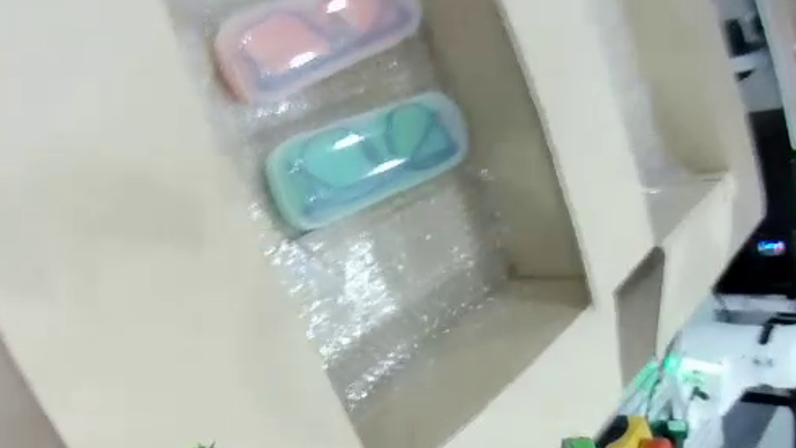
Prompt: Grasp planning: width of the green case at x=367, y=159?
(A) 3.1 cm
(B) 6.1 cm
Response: B

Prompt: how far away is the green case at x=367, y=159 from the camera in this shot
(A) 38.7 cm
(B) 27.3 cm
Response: A

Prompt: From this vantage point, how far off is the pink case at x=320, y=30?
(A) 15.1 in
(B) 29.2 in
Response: A

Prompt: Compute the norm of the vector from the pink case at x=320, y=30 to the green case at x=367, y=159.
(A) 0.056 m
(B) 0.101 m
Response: B

